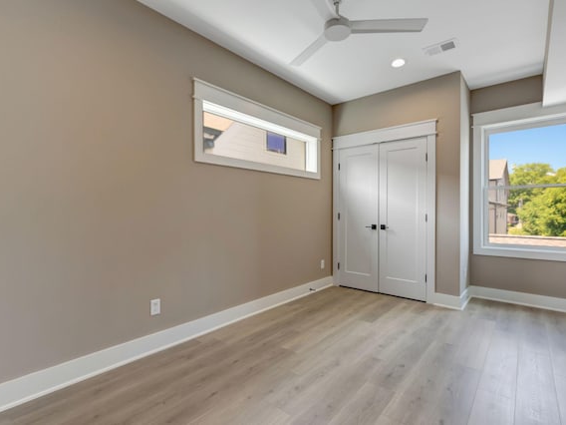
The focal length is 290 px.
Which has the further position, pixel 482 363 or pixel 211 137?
pixel 211 137

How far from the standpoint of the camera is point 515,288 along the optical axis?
143 inches

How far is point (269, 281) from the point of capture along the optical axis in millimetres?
3559

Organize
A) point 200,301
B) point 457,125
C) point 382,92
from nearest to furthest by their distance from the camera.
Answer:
point 200,301 → point 457,125 → point 382,92

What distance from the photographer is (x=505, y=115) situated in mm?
3662

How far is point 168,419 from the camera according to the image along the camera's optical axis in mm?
1684

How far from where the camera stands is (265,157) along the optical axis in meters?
3.69

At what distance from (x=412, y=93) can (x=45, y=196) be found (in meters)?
4.05

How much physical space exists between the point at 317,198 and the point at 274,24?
2333 millimetres

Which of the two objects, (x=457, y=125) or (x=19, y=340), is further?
(x=457, y=125)

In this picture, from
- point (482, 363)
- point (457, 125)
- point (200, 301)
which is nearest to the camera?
point (482, 363)

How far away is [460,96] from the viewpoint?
11.3ft

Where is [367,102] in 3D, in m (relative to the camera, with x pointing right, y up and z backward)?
(1.25, 1.63, -4.25)

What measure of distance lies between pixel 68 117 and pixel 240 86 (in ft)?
5.62

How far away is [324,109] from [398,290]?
290 cm

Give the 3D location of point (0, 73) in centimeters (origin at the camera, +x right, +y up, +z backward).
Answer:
(-171, 85, -183)

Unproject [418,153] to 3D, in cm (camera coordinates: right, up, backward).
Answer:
(180, 79, -379)

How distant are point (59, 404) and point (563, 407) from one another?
307cm

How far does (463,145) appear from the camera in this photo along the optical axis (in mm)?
3618

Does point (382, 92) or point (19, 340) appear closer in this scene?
point (19, 340)

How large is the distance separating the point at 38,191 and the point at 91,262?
0.58 meters

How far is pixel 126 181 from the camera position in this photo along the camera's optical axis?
234cm

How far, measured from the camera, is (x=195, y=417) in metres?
1.70
